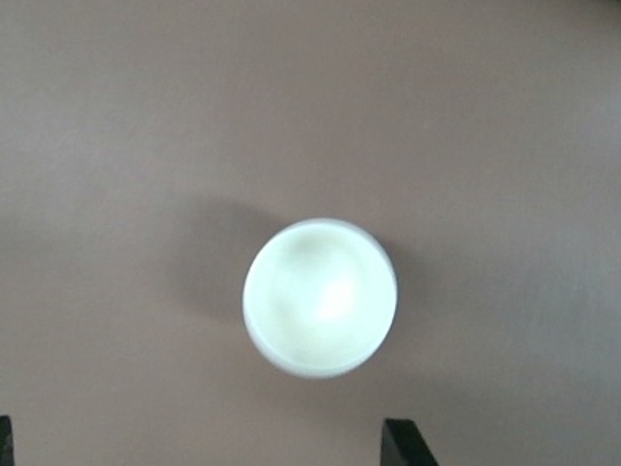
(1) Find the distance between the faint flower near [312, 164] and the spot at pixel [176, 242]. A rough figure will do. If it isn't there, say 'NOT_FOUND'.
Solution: NOT_FOUND
(2) Find the cup. Give the pixel, then the depth in inches. If it isn't there, say 'NOT_FOUND'.
Solution: [320, 299], 14 inches
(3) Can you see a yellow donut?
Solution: Nope.
